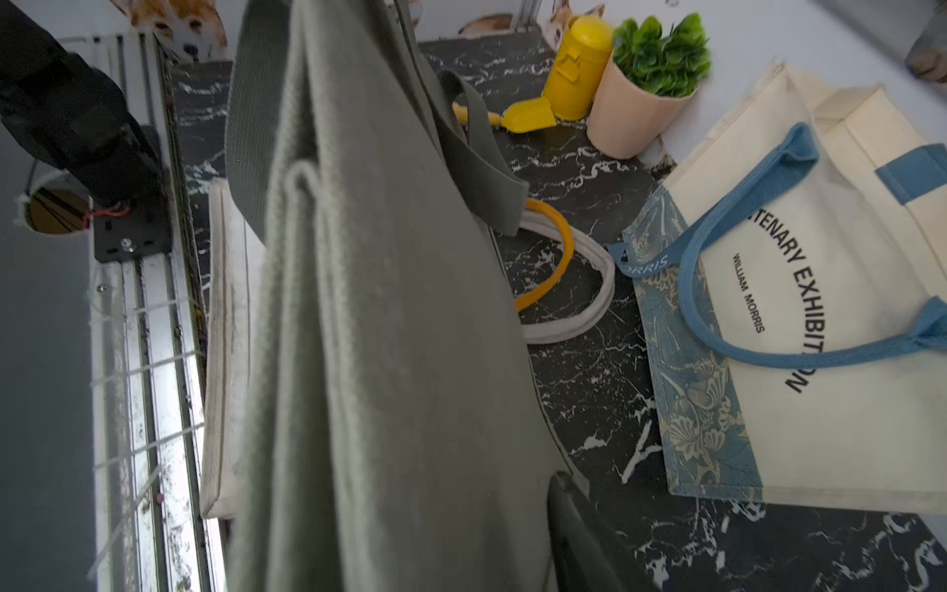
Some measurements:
(1) right of the claw: the bag seen at (797, 327)? Format: JSON
Solution: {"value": true}
(2) Looking through the gripper camera, what's the vertical distance between the gripper's aim line and the fabric seen at (363, 488)? I need it in inches. No need to be exact. Format: JSON Use signs: + is up.
Solution: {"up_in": 2}
(3) Is the fabric seen at (363, 488) right of the gripper or left of it? Format: JSON
Solution: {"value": "left"}
(4) How far does the hand have to reach forward to get level with the bag seen at (797, 327)? I need it in inches. No need to be exact. Format: JSON
Solution: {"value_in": 7}
